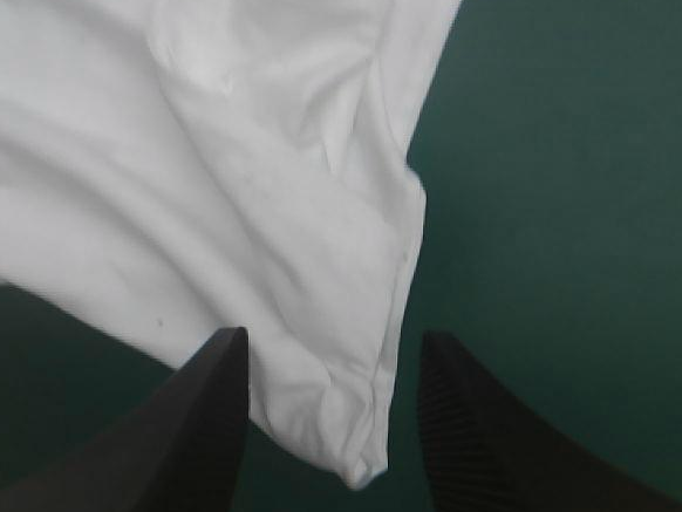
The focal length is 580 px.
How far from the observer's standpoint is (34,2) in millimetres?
252

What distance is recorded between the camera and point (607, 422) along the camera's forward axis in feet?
0.859

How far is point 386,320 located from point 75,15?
0.192m

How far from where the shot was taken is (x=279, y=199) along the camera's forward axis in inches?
8.67

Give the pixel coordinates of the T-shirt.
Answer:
(186, 140)

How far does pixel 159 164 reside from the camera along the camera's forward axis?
253 millimetres

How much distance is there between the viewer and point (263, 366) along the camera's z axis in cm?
25.0

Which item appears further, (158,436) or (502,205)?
(502,205)

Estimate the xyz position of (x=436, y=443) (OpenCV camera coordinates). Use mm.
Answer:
(17, 34, 107)

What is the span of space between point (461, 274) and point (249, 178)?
0.103 m

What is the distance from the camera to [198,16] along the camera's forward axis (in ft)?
0.762

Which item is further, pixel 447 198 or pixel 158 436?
pixel 447 198

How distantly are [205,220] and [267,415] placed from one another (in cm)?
8.9

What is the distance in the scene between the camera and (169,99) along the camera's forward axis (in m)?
0.217

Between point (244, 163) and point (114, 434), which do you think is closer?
point (114, 434)

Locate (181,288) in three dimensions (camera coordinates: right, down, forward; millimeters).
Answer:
(-71, 15, 258)

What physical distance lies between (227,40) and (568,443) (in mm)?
204

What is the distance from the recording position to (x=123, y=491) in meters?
0.066
